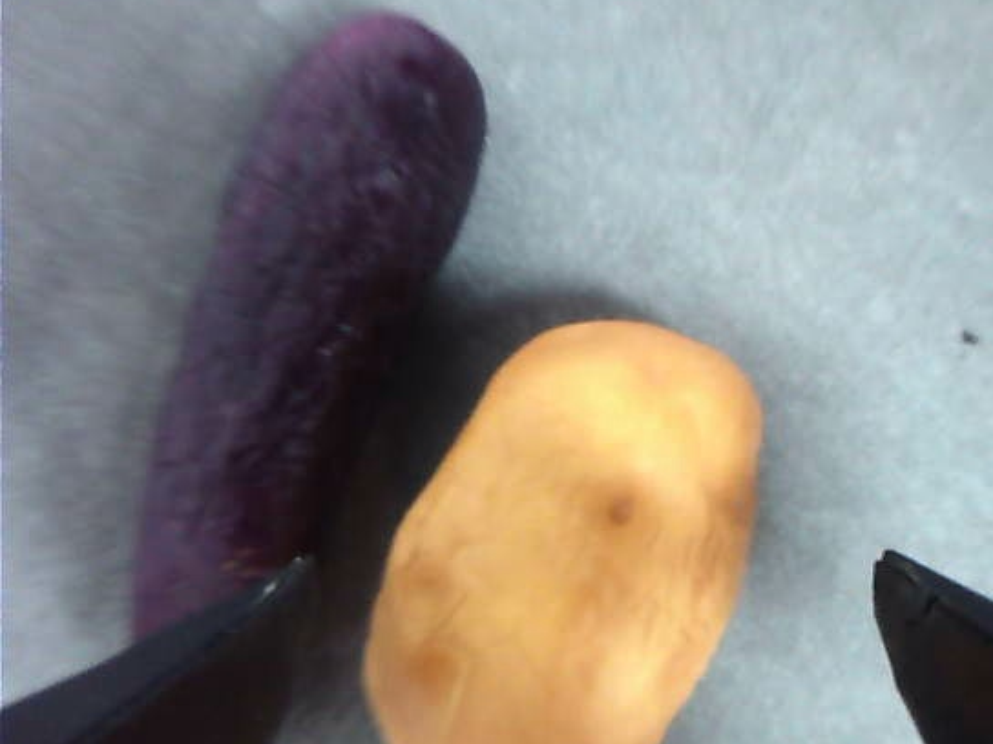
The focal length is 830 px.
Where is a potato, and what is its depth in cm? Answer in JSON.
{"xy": [553, 609], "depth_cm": 13.0}
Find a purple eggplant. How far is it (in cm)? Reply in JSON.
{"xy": [355, 181], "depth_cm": 15.8}
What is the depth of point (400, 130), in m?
0.162
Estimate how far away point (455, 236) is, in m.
0.175
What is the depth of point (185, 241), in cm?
19.4
